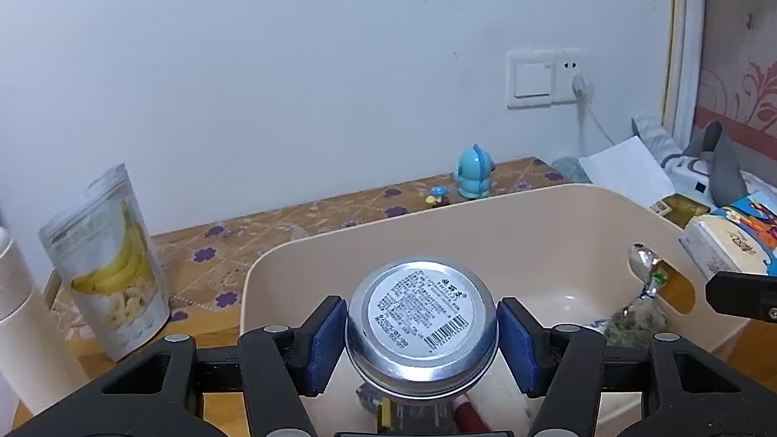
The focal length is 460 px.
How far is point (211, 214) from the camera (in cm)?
57.0
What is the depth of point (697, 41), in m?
0.72
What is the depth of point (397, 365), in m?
0.12
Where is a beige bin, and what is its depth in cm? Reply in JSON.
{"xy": [554, 249], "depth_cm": 38.5}
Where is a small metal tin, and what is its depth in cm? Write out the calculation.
Pixel: (422, 332)
Edges: (421, 258), (421, 400)
Size in the image = 400 - 258 = 142 px
Real size ≈ 4.4 cm
Distance = focal length * real size / size in the image = 460 * 4.4 / 142 = 14.3 cm
